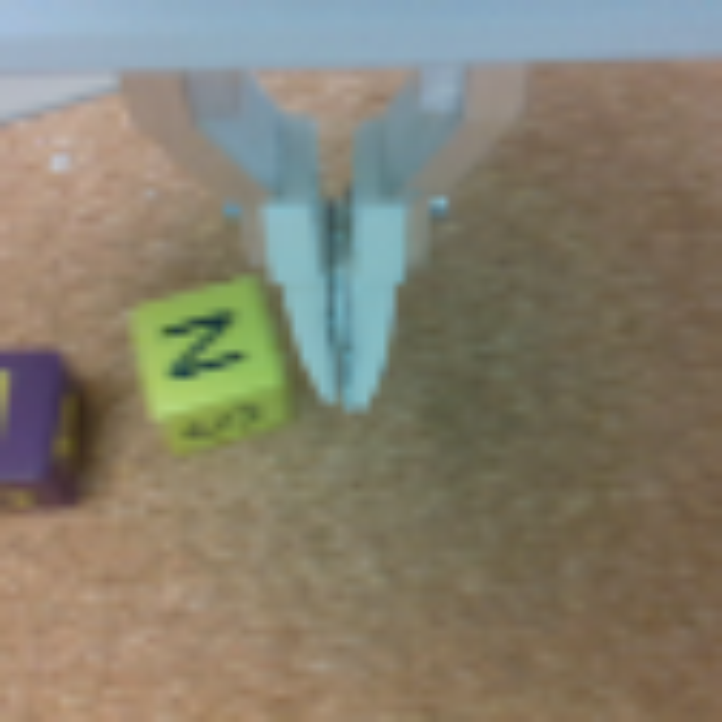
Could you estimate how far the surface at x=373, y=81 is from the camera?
The depth is 31.9 centimetres.
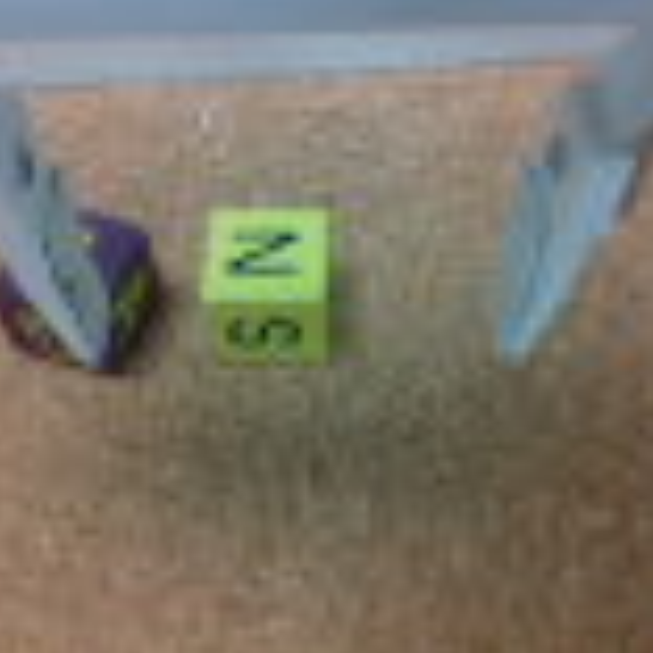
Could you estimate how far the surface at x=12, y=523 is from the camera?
The depth is 24.5 centimetres.
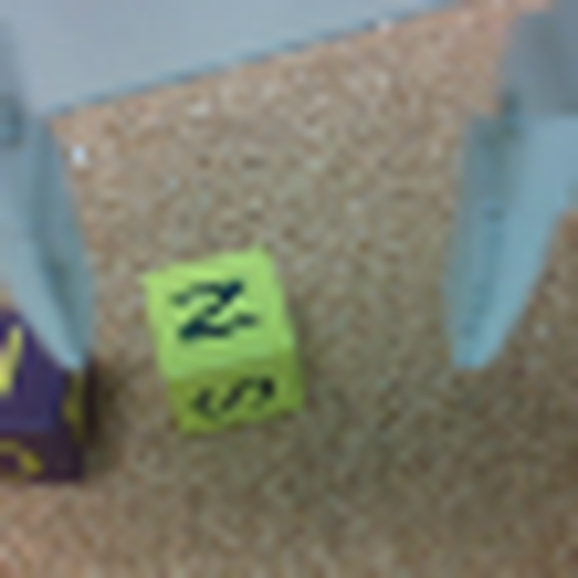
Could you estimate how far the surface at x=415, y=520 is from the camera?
The depth is 28.8 centimetres.
